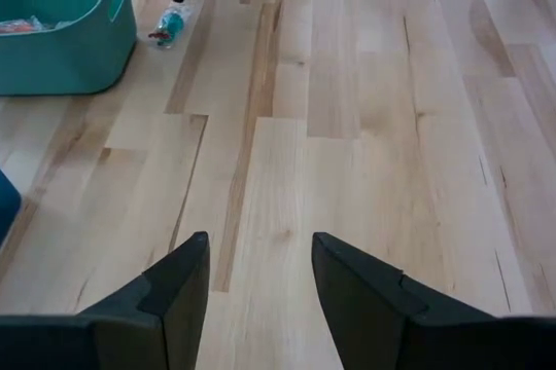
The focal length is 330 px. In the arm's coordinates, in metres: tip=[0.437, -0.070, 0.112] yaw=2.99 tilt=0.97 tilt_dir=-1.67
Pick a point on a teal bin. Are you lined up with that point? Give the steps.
Teal bin: pixel (67, 60)
Going straight down, the gripper lands at: (263, 328)
Gap right in the image ≈ -0.159 m
Gap up in the image ≈ 0.210 m
Image right, in the arm's axes = (cos(yaw), sin(yaw)) = (cos(2.99), sin(2.99)) = (-0.989, 0.151)
Image up, in the arm's axes = (-sin(yaw), cos(yaw)) = (-0.151, -0.989)
Move = gap right × image right + gap up × image up = -0.159 × (-0.989, 0.151) + 0.210 × (-0.151, -0.989) = (0.126, -0.232) m
Target = tip + move = (0.437, -0.070) + (0.126, -0.232) = (0.563, -0.302) m
Length of the move = √(0.126² + (-0.232)²) = 0.264 m
Lined up (within 0.02 m)? 0.264 ≥ 0.02, so no
